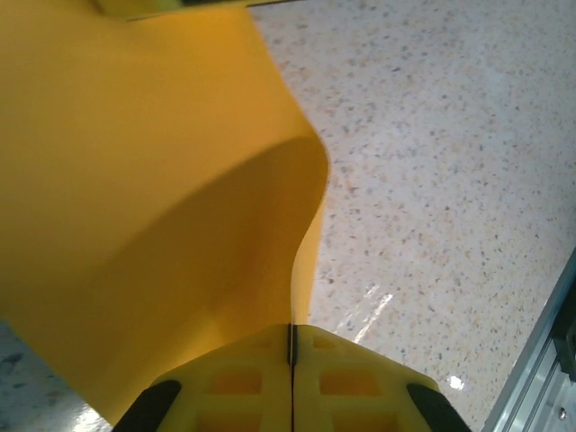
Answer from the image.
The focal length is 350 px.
1. Of the point at (565, 138) and the point at (307, 52), which sits deeper in the scene?
A. the point at (565, 138) B. the point at (307, 52)
A.
2. Is the point at (213, 337) less than 300 millimeters away from where the picture was taken?
A. Yes B. No
A.
3. Tell me how far into the scene the point at (96, 294) sits, measured from the camera.
A. 92 millimeters B. 165 millimeters
A.
4. What distance separates the point at (74, 285) from the camera?
A. 315 millimeters B. 595 millimeters C. 88 millimeters D. 167 millimeters
C.
5. At what distance from the camera does the point at (466, 48) appear?
A. 122 millimeters B. 184 millimeters C. 278 millimeters
B.
6. Give me the depth of the point at (540, 77).
A. 435 millimeters B. 237 millimeters
B.
7. Distance from the point at (540, 77) to the point at (466, 48)?
A. 95 millimeters B. 37 millimeters C. 60 millimeters D. 150 millimeters
A.
8. how far away is the point at (96, 294) from the point at (565, 138)
A. 673 millimeters B. 232 millimeters C. 331 millimeters D. 472 millimeters
C.
